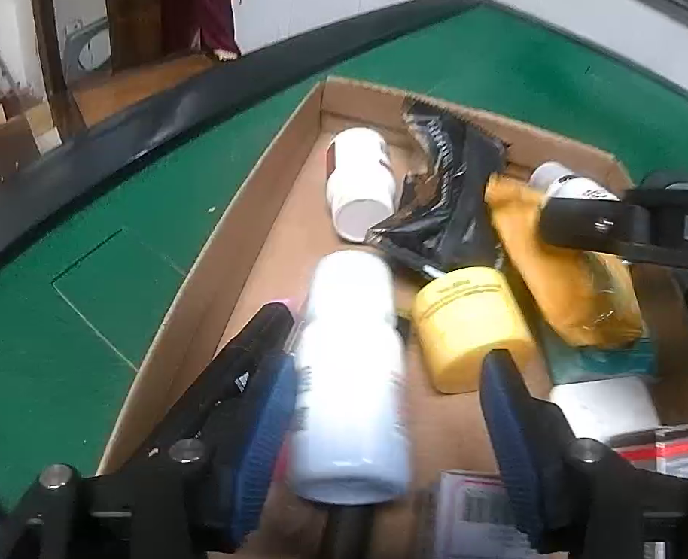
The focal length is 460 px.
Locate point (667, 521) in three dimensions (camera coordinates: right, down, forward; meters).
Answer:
(0.052, 0.042, 0.055)

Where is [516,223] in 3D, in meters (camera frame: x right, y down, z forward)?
(0.069, -0.022, 0.174)

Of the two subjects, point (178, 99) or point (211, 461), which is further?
point (178, 99)

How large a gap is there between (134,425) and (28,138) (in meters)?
0.847

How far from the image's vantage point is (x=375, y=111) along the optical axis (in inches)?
10.42

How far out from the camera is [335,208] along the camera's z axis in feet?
0.665

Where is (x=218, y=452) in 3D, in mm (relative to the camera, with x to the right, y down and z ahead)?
(-23, 32, 79)

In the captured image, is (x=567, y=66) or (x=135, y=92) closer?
(x=567, y=66)

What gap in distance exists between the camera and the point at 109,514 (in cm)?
6.5

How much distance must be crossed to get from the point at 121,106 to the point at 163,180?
0.654 metres

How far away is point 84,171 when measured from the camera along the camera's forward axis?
0.743 feet

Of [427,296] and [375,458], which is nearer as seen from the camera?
[375,458]

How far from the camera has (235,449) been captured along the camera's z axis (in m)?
0.080

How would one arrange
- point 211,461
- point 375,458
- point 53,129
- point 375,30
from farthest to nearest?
1. point 53,129
2. point 375,30
3. point 375,458
4. point 211,461

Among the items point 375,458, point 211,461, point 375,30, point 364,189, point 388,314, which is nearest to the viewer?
point 211,461

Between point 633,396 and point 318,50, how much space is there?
0.355 m

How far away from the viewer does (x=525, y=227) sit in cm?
17.2

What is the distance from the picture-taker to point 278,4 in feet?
4.797

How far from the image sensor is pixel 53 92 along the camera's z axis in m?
0.758

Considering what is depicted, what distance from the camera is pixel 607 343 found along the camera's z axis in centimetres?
16.2

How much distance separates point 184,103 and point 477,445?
271mm

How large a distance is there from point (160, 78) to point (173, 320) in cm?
87.2

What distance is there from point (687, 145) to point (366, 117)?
0.382 m
